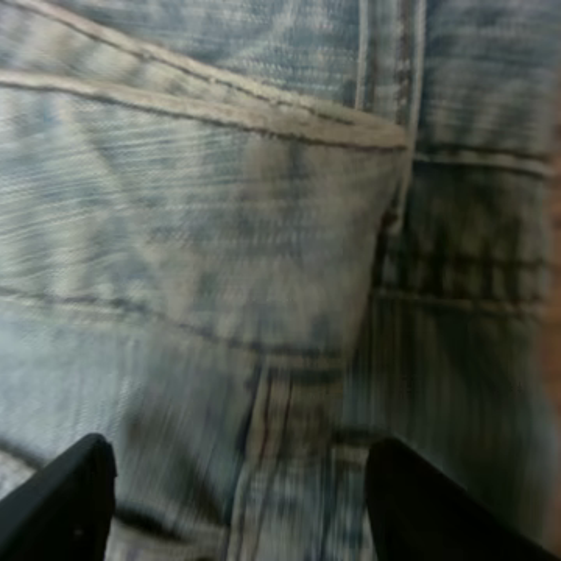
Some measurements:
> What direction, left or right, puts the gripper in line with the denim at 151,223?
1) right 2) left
2)
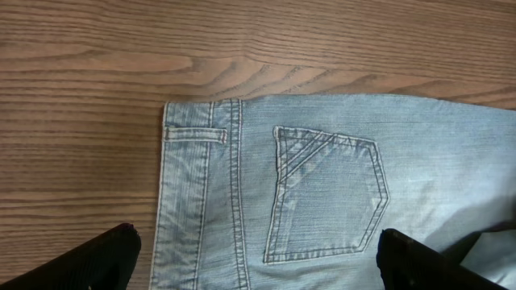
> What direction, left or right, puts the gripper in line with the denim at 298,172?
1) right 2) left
1)
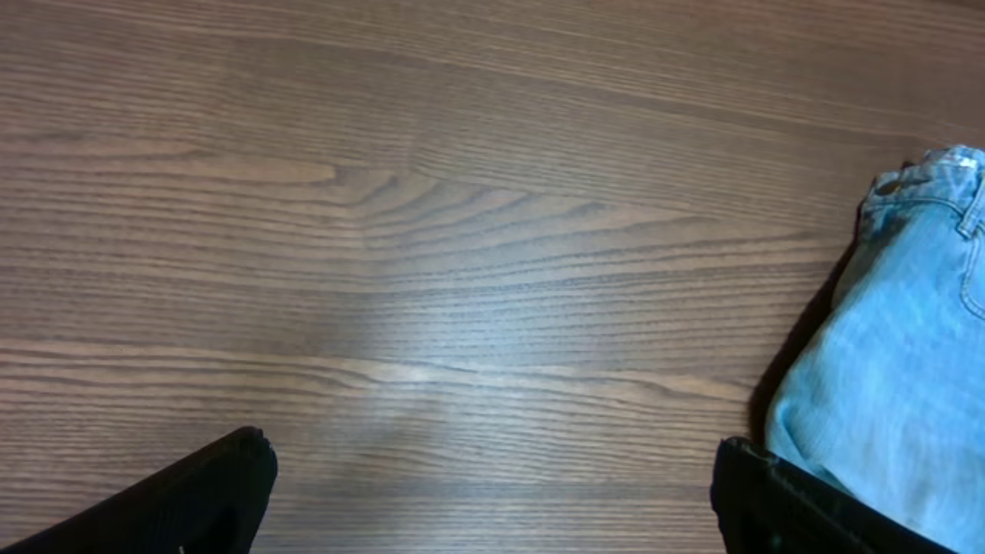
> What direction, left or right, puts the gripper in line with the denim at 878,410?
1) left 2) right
2)
